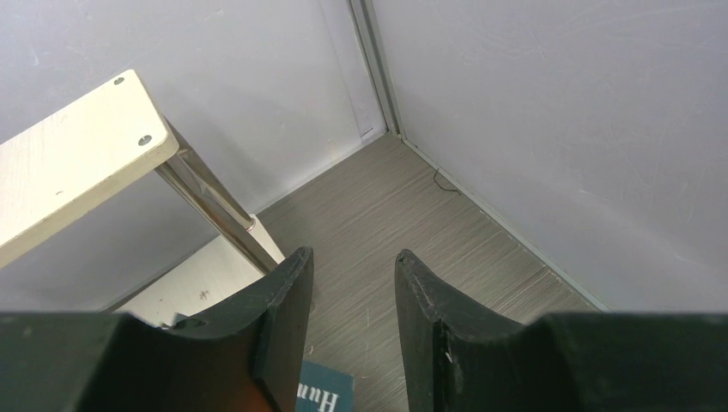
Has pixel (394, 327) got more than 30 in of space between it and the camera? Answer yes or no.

no

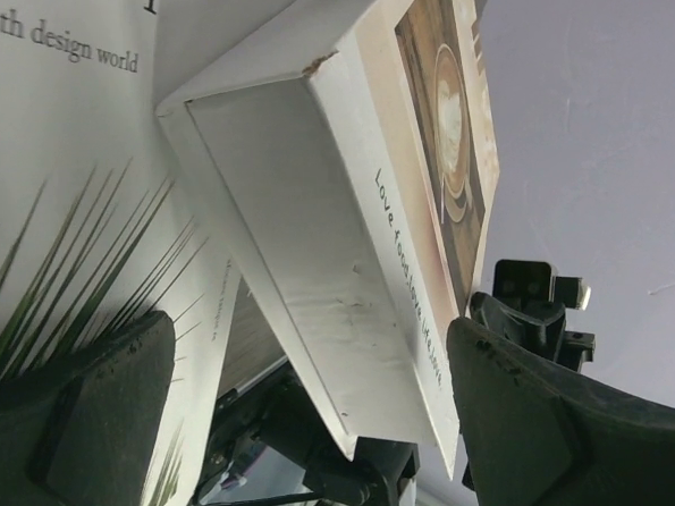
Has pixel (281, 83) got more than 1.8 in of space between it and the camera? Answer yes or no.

yes

